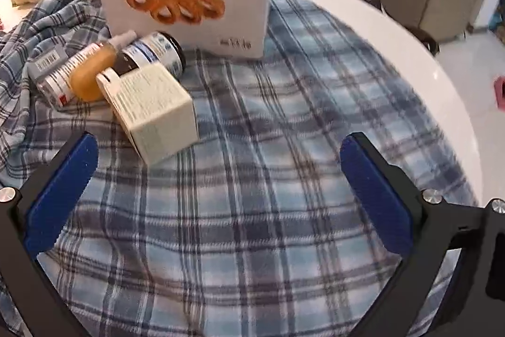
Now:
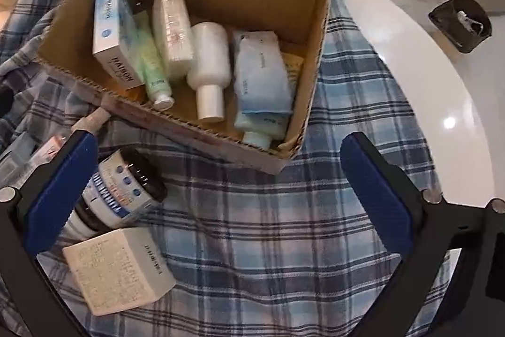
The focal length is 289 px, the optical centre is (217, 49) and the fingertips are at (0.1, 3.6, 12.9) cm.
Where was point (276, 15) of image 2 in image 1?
out of view
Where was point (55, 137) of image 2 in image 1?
[94, 42]
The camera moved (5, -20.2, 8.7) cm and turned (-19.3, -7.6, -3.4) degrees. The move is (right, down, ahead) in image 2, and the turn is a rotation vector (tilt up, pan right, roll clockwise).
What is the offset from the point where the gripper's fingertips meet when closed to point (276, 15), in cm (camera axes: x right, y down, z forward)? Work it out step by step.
In image 1: out of view, so can't triangulate
Depth ≈ 25.1 cm
Right of the camera ≈ 5.3 cm
Down from the camera ≈ -3.1 cm
Offset = (right, down, depth) - fingertips = (5.3, -3.1, 25.1) - (0.1, 3.6, 12.9) = (5.2, -6.7, 12.2) cm
Would the fingertips close on that exact spot? no
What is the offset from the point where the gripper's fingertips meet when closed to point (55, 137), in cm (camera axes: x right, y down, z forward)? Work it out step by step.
In image 1: (94, 42)
Lens distortion: too large to triangulate
Depth ≈ 22.5 cm
Right of the camera ≈ -14.8 cm
Down from the camera ≈ 8.0 cm
Offset = (right, down, depth) - fingertips = (-14.8, 8.0, 22.5) - (0.1, 3.6, 12.9) = (-14.9, 4.4, 9.6) cm
Would the fingertips close on that exact spot? no
